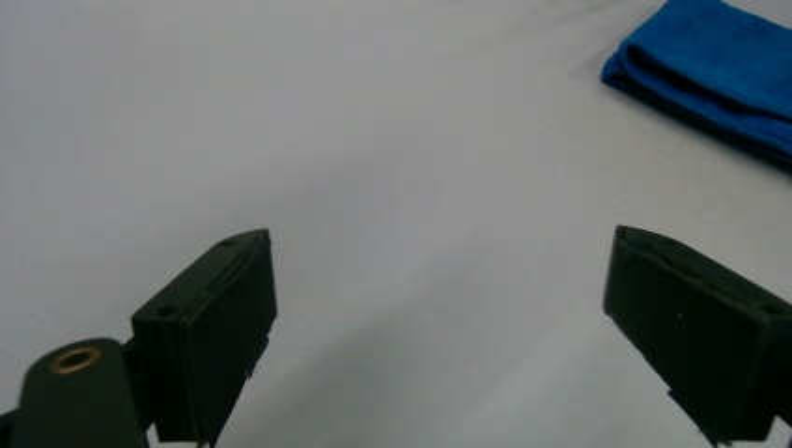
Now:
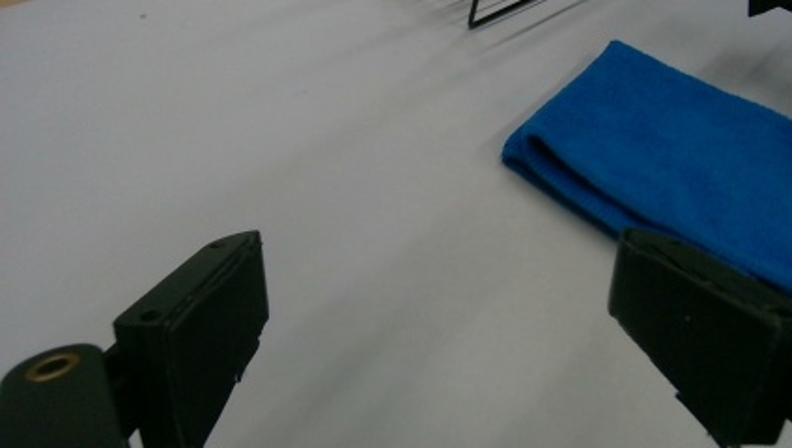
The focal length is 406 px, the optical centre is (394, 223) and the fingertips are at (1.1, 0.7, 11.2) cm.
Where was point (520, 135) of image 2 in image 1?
[620, 51]
